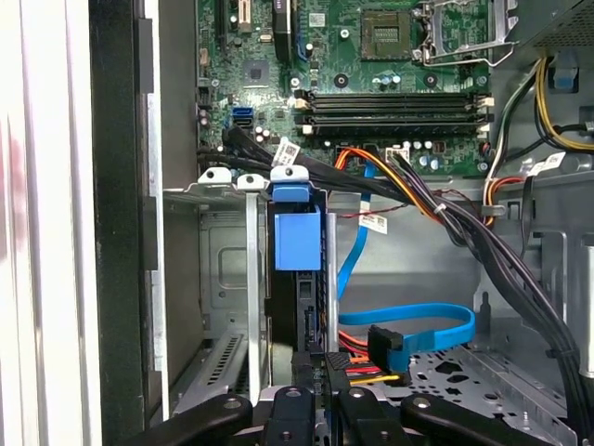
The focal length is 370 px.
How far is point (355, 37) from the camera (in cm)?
30.8
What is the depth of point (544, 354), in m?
0.251
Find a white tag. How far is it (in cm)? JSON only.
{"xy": [376, 223], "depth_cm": 26.8}
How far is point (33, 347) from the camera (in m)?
0.331
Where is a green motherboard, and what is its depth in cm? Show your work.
Position in the image: (349, 48)
Endpoints: (199, 88), (488, 88)
Span in the image = 488 - 199 = 289 px
Actual span ≈ 24.3 cm
Distance = focal length * actual span / span in the image = 370 * 24.3 / 289 = 31.1 cm
